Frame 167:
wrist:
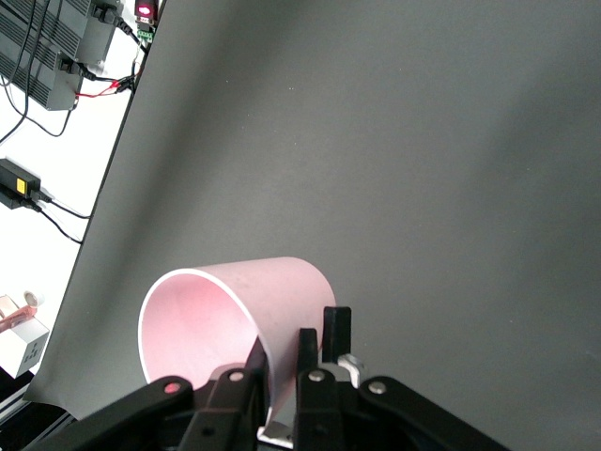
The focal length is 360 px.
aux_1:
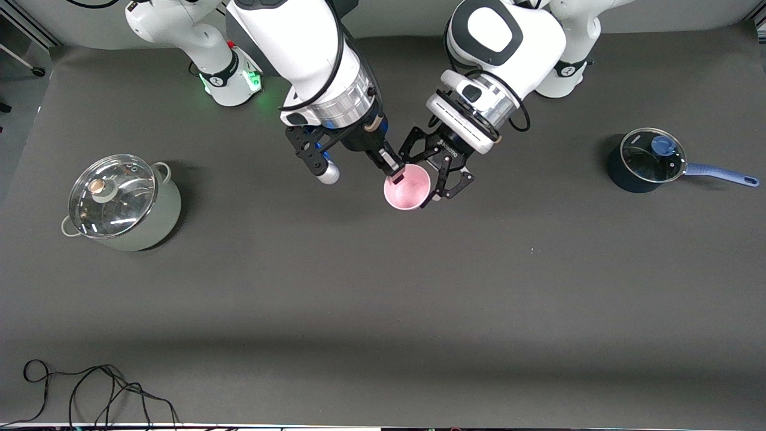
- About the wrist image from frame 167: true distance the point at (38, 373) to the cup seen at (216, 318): 1140 millimeters.
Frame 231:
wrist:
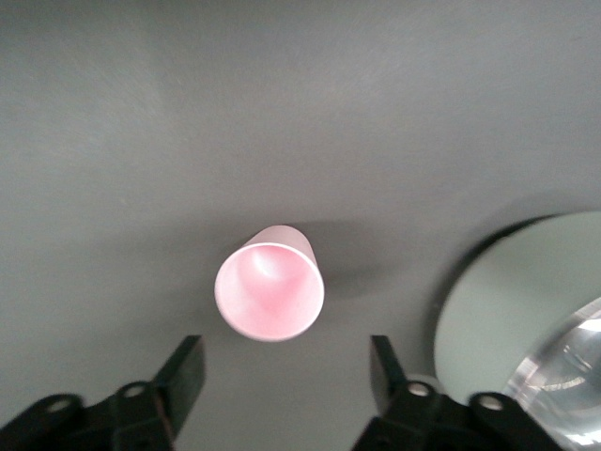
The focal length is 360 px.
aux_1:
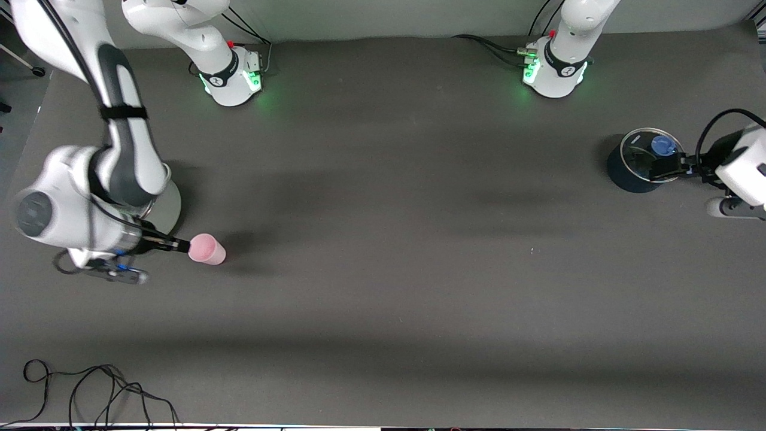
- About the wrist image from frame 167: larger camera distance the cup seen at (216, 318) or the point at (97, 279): The point at (97, 279).
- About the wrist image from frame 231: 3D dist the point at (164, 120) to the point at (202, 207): 79 millimeters.
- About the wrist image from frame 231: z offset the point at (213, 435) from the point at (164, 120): 89 millimeters.
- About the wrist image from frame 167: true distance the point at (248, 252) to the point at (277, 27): 369 millimeters.
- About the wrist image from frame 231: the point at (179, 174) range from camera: 317 millimeters.
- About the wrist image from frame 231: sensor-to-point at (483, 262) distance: 304 millimeters.
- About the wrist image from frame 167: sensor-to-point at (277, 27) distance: 524 millimeters.
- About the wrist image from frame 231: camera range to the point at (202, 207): 325 millimeters.
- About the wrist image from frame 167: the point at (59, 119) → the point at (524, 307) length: 889 millimeters.
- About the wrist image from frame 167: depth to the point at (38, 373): 1022 millimeters.
